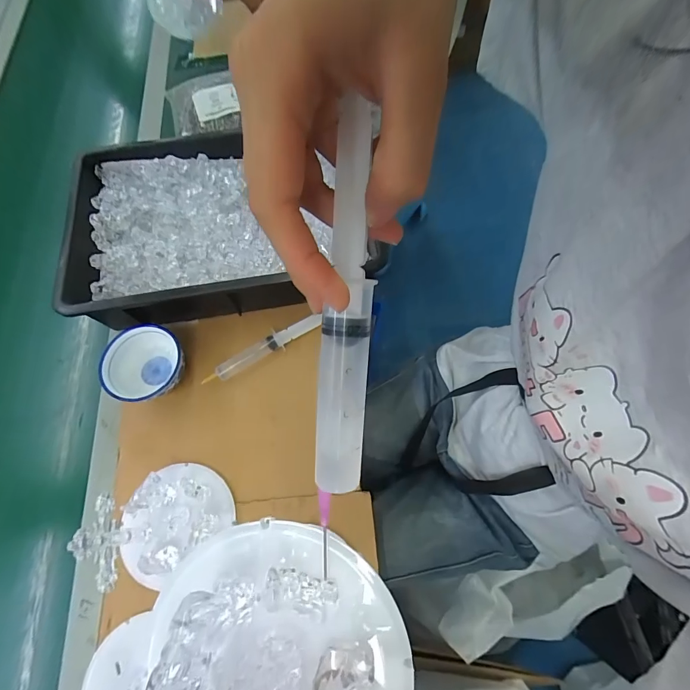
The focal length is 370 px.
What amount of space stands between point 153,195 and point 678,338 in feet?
2.080

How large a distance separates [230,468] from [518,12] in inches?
19.72

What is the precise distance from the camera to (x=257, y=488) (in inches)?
17.51

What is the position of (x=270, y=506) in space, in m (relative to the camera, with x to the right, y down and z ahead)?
(-0.088, 0.192, 0.434)

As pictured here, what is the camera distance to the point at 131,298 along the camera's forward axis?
0.448 meters

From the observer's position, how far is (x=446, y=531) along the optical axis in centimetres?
49.9

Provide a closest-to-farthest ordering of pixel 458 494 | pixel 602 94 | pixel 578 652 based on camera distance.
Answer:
1. pixel 602 94
2. pixel 458 494
3. pixel 578 652

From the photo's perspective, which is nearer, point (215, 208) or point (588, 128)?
point (588, 128)

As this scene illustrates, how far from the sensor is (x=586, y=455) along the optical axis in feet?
0.936

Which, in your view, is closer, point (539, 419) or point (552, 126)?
point (552, 126)

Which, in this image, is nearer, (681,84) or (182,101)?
(681,84)

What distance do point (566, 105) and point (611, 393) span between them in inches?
8.13

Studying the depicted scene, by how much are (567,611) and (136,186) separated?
1031mm

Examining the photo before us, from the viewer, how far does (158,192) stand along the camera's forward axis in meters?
0.557

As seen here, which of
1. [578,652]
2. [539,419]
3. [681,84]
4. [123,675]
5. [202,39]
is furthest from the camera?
[578,652]

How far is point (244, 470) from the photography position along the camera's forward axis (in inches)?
17.96

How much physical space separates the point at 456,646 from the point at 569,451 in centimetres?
49.1

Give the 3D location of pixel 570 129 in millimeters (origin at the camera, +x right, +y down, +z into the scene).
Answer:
(155, -149, 251)

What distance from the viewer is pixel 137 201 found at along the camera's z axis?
1.824 feet

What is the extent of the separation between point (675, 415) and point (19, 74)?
1196 mm

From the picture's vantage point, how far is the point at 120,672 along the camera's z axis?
374mm

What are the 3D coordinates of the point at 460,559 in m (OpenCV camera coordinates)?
(0.158, 0.293, 0.499)

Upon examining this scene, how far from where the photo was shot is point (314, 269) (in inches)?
4.96
